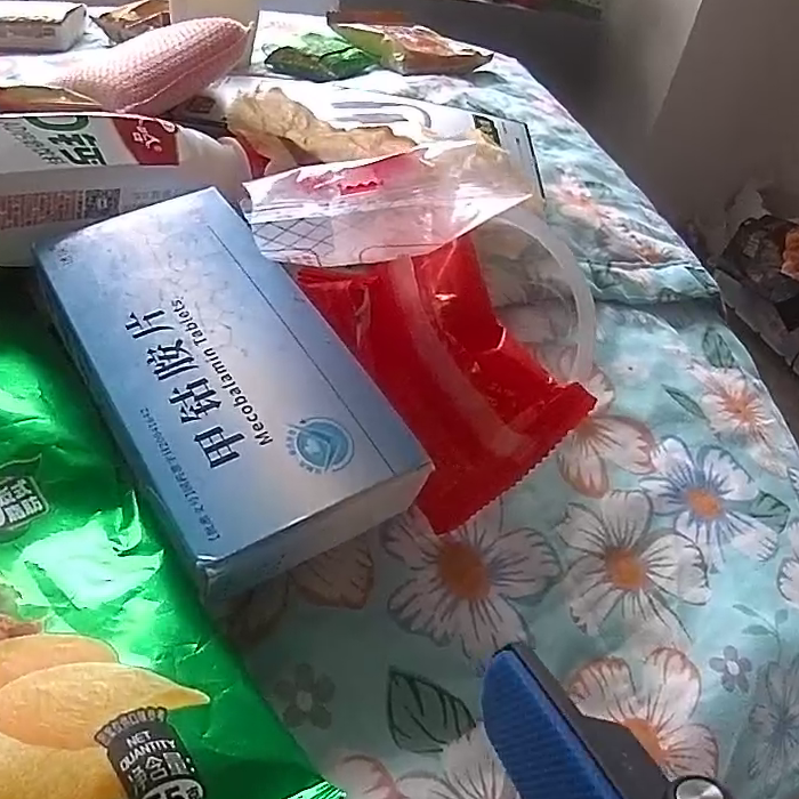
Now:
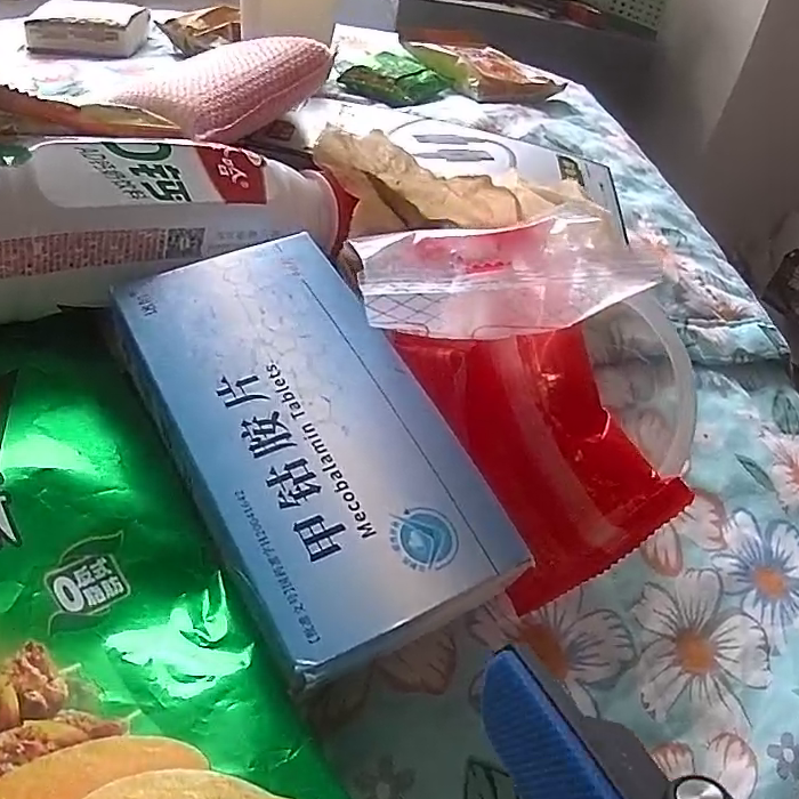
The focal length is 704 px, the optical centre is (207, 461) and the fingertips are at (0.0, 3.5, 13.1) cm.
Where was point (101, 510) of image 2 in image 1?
[21, 437]
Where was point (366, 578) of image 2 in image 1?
[265, 481]
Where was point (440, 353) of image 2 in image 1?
[340, 285]
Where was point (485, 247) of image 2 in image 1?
[364, 172]
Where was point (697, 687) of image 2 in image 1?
[630, 603]
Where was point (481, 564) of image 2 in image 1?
[377, 465]
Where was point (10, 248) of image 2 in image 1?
out of view
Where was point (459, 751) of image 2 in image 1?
[380, 662]
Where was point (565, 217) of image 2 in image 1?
[445, 145]
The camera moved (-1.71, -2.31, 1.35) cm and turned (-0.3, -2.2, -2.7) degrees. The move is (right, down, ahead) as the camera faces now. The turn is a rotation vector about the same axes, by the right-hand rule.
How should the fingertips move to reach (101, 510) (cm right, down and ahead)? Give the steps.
In image 1: (21, 437)
Lens distortion: small
With the camera's turn undone = (21, 437) rotated by (0.3, 2.2, 2.7) degrees = (51, 426)
Parallax in y = 426 - 510 = -84 px
Pixels from centre = 426 - 461 = -35 px
Depth = (focal length * move down - pixels from centre * move ahead) / parallax = (704 * (-2.31) - (-35) * 1.35) / (-84) = (-1626.24 - (-47.25)) / (-84) = -1578.99 / (-84) = 18.8 cm
Right of the camera = (x - centre x) * depth / focal length = (101 - 207) * 18.8 / 704 = -2.8 cm
Down from the camera = (y - centre y) * depth / focal length = (510 - 461) * 18.8 / 704 = 1.3 cm
From the fingertips = (right, down, depth) - fingertips = (-2.8, 1.3, 18.8) - (0.0, 3.5, 13.1) = (-2.8, -2.2, 5.7) cm
Between the fingers? no
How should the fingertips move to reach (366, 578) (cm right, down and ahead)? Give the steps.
In image 1: (265, 481)
Lens distortion: small
With the camera's turn undone = (265, 481) rotated by (0.3, 2.2, 2.7) degrees = (291, 481)
Parallax in y = 481 - 578 = -97 px
Pixels from centre = 481 - 461 = 20 px
Depth = (focal length * move down - pixels from centre * move ahead) / parallax = (704 * (-2.31) - 20 * 1.35) / (-97) = (-1626.24 - 27) / (-97) = -1653.24 / (-97) = 17.0 cm
Right of the camera = (x - centre x) * depth / focal length = (366 - 207) * 17.0 / 704 = 3.8 cm
Down from the camera = (y - centre y) * depth / focal length = (578 - 461) * 17.0 / 704 = 2.8 cm
From the fingertips = (right, down, depth) - fingertips = (3.8, 2.8, 17.0) - (0.0, 3.5, 13.1) = (3.8, -0.7, 3.9) cm
Between the fingers? no
